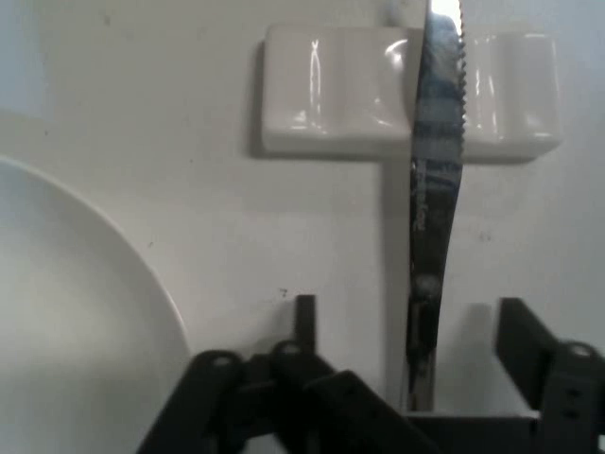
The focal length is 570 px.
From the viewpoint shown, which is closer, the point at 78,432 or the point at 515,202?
the point at 78,432

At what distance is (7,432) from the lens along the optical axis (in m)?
0.185

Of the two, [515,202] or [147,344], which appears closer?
[147,344]

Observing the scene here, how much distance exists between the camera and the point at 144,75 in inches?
8.06

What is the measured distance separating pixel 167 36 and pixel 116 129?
0.125ft

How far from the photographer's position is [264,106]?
7.53 inches

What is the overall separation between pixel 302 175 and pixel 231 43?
0.055 metres

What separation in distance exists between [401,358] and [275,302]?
4.8 cm

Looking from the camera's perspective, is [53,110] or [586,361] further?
[53,110]

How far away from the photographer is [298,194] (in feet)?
0.664

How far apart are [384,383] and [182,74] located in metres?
0.130

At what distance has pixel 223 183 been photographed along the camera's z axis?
202 mm

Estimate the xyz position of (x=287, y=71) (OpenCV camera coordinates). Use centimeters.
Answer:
(-0.5, -5.2, 19.2)

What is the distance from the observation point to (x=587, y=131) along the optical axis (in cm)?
21.2

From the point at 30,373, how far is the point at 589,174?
20.5 centimetres

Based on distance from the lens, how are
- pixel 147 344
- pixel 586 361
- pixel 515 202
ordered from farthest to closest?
1. pixel 515 202
2. pixel 147 344
3. pixel 586 361

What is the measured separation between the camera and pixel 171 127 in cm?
20.3

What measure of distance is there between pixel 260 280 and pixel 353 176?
4.9cm

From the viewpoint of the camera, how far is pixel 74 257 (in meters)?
0.188

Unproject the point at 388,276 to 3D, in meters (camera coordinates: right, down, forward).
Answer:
(0.030, 0.018, 0.201)

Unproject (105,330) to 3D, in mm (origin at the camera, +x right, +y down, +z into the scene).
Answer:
(-65, 34, 188)

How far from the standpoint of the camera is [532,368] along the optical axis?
0.484ft

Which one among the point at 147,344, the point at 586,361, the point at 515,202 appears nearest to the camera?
the point at 586,361
